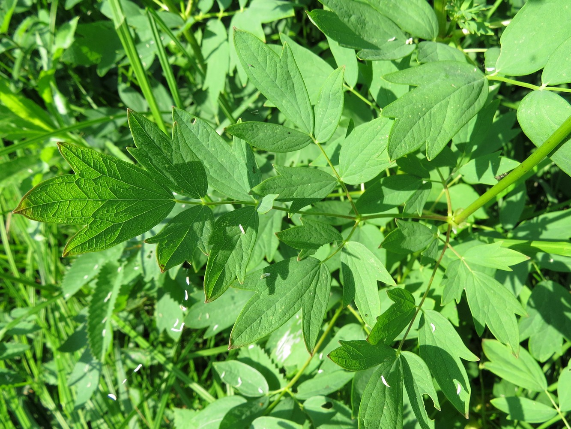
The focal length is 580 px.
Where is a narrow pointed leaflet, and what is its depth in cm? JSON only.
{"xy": [99, 200], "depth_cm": 21.2}
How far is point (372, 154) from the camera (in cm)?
24.9
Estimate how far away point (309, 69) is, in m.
0.303
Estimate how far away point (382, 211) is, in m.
0.269
